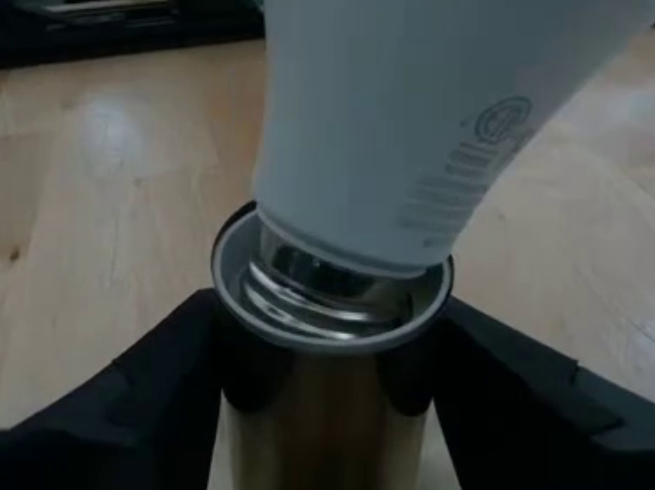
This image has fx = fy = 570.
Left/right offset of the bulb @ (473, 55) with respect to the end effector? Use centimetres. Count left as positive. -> -1.1
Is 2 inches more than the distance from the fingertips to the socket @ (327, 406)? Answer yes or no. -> yes
